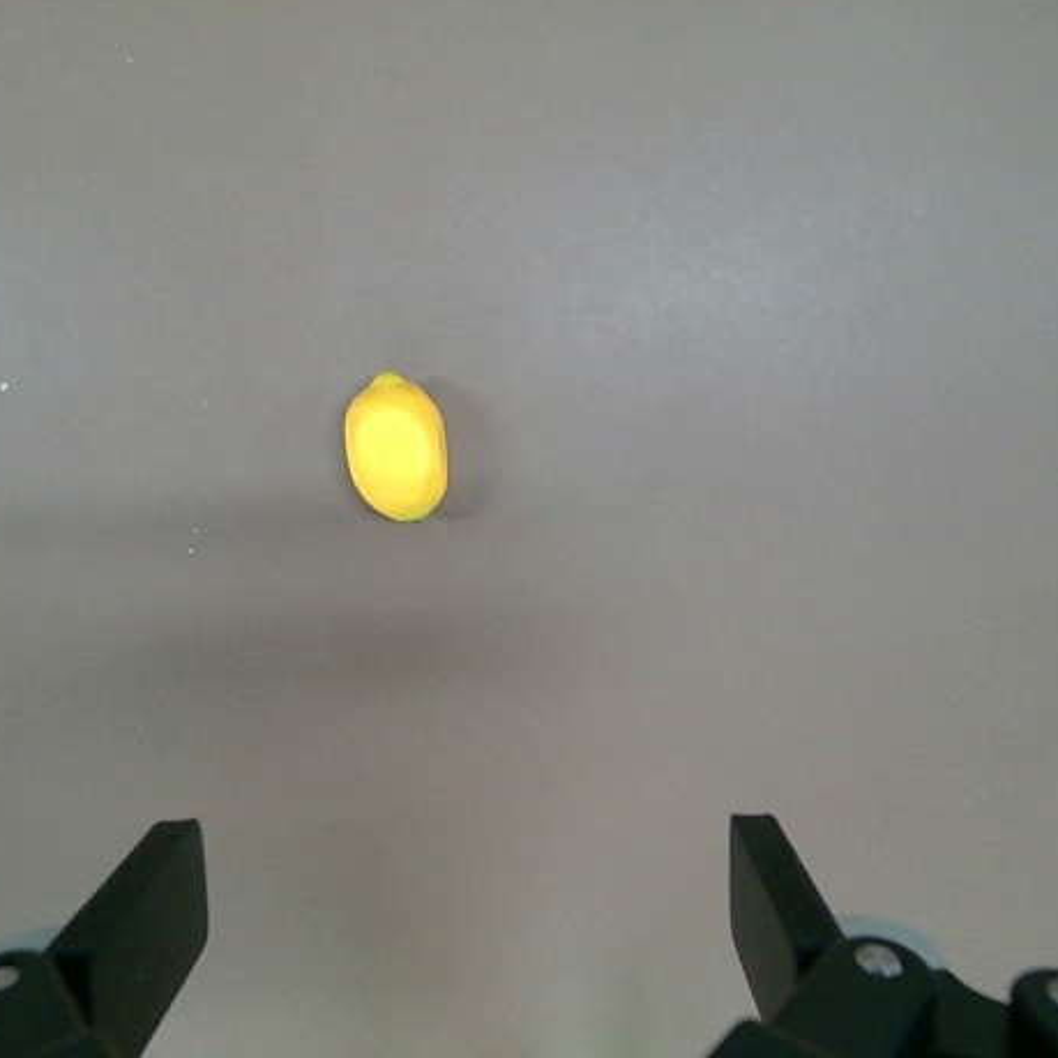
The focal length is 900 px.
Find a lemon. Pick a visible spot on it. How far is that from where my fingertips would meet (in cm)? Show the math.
Where the fingertips would meet: at (468, 833), depth ~ 16.4 cm
Lemon: at (395, 425), depth ~ 52.3 cm
Ahead = object depth - fingertip depth = 52.3 - 16.4 = 35.9 cm
Right of the fingertips ~ -6.6 cm
Down from the fingertips ~ -10.8 cm
Total distance = sqrt(ahead**2 + right**2 + down**2) = sqrt(35.9**2 + (-6.6)**2 + (-10.8)**2) = 38.1 cm
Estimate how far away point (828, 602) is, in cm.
59.1
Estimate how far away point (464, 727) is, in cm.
60.8
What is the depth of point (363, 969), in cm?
63.9
